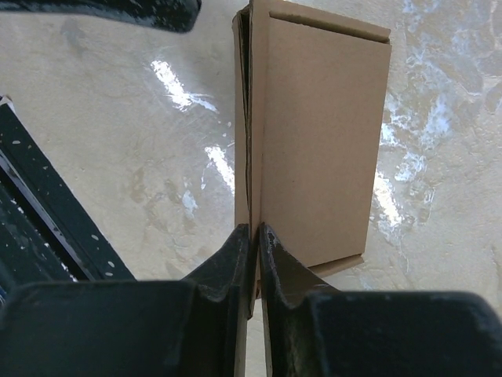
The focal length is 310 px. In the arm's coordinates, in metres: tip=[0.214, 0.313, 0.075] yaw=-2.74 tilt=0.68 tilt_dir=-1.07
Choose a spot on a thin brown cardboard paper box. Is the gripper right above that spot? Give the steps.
Thin brown cardboard paper box: pixel (312, 66)
Where the gripper would land: (263, 201)
Gap right in the picture ~ 0.026 m
Gap up in the picture ~ 0.076 m
Picture right, in the arm's axes = (cos(yaw), sin(yaw)) = (cos(-2.74), sin(-2.74)) = (-0.920, -0.391)
Picture up, in the arm's axes = (-sin(yaw), cos(yaw)) = (0.391, -0.920)
Move = gap right * picture right + gap up * picture up = 0.026 * (-0.920, -0.391) + 0.076 * (0.391, -0.920) = (0.006, -0.080) m
Target = tip + move = (0.214, 0.313) + (0.006, -0.080) = (0.220, 0.233) m
Length of the move = sqrt(0.006**2 + (-0.080)**2) = 0.080 m
Lined up (within 0.02 m)? 0.080 >= 0.02, so no
